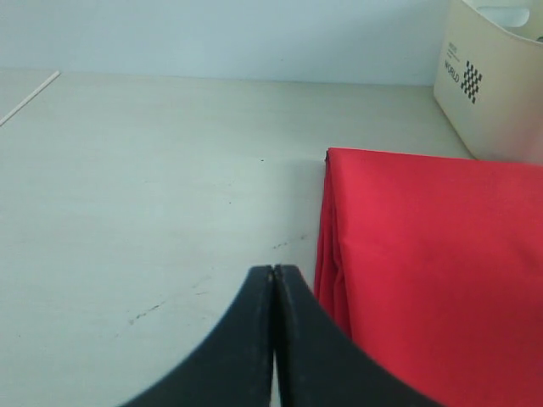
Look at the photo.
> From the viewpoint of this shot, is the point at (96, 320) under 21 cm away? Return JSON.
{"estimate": false}
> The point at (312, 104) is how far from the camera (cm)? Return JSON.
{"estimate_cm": 60}
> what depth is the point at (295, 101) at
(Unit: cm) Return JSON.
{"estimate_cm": 60}
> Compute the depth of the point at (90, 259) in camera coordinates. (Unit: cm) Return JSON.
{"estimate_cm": 35}
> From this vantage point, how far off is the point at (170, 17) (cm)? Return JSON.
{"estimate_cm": 59}
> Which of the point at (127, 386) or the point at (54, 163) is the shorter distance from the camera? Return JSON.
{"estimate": "point at (127, 386)"}
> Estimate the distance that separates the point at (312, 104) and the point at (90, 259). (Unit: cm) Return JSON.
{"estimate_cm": 37}
